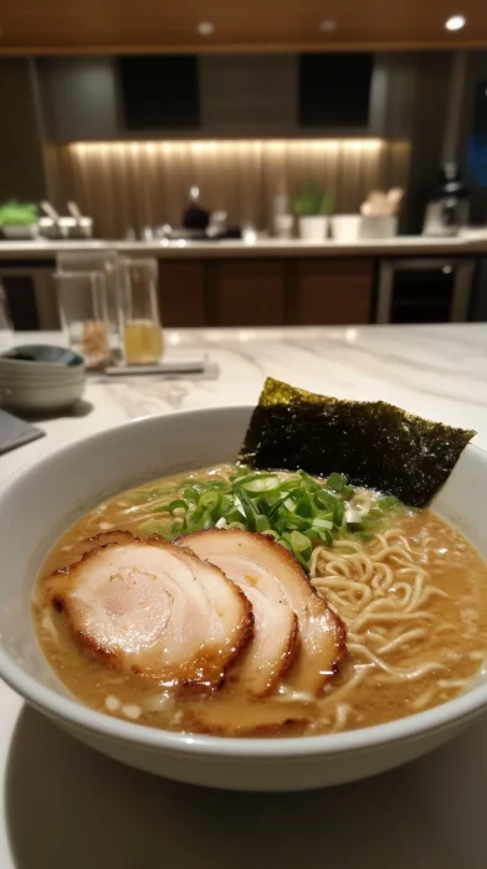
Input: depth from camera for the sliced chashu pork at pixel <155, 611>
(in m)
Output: 0.29 metres.
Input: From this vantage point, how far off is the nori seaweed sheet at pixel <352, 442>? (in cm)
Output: 37 centimetres.
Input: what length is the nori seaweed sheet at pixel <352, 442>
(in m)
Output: 0.10 metres.
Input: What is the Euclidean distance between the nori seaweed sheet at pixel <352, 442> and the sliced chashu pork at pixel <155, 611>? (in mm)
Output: 129 millimetres.
